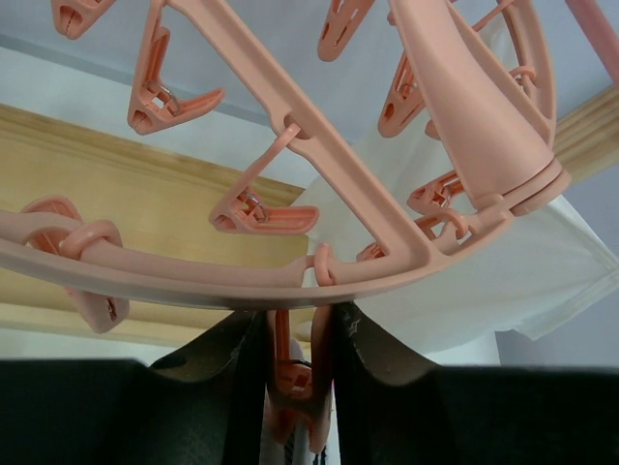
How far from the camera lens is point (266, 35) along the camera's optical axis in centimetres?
52.3

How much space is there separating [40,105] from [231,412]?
59.2 centimetres

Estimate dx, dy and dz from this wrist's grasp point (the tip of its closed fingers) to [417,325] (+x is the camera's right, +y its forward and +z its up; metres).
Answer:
(0.099, 0.184, -0.059)

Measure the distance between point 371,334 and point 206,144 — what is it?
54.3cm

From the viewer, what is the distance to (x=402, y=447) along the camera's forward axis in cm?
5.1

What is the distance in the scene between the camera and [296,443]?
11.5 cm

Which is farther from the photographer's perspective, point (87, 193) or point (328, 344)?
point (87, 193)

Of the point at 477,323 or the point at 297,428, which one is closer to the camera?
the point at 297,428

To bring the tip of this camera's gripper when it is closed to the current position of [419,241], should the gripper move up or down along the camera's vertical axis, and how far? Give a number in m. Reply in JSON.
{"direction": "up", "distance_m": 0.018}

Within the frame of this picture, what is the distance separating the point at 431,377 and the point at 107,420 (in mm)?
31

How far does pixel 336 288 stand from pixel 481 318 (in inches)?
8.91

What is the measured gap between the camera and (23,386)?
0.03 metres

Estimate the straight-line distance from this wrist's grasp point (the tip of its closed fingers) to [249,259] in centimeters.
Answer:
39.3

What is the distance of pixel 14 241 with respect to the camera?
0.09m

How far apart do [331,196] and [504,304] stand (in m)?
0.25

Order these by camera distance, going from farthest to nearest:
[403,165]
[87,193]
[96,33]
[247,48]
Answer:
[96,33]
[87,193]
[403,165]
[247,48]

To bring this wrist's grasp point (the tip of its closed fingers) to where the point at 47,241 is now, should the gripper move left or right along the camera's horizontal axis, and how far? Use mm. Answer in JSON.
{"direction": "left", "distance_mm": 59}

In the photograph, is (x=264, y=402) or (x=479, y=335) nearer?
(x=264, y=402)

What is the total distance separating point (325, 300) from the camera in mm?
109

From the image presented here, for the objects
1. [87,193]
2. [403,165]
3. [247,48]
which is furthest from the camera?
[87,193]

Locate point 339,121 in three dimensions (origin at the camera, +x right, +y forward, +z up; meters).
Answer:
(0.054, 0.676, 0.203)

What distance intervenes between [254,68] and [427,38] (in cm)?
6.5

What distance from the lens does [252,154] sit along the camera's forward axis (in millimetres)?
610

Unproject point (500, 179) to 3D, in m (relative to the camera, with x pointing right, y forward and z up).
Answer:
(0.073, 0.144, 0.021)

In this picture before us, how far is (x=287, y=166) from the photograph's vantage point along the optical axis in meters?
0.63

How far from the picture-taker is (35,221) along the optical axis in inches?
3.57

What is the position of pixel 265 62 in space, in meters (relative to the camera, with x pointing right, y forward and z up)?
(-0.013, 0.109, 0.050)
